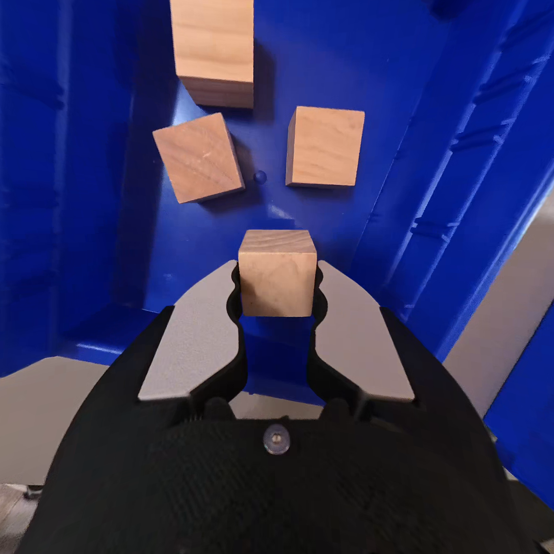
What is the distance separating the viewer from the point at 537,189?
88 mm

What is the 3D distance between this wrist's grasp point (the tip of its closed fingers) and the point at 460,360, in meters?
0.275

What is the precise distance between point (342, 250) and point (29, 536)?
19.3cm

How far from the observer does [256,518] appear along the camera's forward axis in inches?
1.56

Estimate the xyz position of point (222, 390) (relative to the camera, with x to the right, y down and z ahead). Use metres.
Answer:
(-0.016, 0.034, 0.070)

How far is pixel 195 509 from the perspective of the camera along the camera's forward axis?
1.60 inches

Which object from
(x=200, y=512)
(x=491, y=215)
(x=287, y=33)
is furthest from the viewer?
(x=287, y=33)

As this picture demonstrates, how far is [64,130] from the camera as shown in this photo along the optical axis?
0.114 meters

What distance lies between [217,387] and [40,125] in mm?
138

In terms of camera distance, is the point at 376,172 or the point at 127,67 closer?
the point at 127,67

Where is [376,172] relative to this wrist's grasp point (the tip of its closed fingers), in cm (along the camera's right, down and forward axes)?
(7.5, -7.1, 3.1)

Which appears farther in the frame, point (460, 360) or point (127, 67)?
point (460, 360)

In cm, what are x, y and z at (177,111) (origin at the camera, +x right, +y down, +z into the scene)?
(-6.7, -11.1, 15.5)

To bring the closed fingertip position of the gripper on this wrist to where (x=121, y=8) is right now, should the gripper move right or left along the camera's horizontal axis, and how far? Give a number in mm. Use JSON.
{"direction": "left", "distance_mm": 83}

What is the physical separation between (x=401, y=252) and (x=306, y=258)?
71mm

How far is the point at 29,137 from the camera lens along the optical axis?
10.1cm

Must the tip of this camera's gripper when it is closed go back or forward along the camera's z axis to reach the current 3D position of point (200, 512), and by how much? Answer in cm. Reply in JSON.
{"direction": "back", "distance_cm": 10.5}

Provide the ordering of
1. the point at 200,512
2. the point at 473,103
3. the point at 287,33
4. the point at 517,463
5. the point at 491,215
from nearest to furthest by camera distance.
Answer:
1. the point at 200,512
2. the point at 491,215
3. the point at 473,103
4. the point at 287,33
5. the point at 517,463

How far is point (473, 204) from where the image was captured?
11.0 centimetres

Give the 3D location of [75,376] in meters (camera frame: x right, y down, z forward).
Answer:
(-0.188, 0.093, 0.217)

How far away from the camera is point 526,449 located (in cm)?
26.0

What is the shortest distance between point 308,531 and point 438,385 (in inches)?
1.92

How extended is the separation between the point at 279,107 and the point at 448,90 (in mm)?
103

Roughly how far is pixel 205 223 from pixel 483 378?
371mm

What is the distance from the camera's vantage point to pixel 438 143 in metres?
0.137

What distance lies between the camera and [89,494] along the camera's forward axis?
4.5 centimetres

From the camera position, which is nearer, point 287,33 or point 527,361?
point 287,33
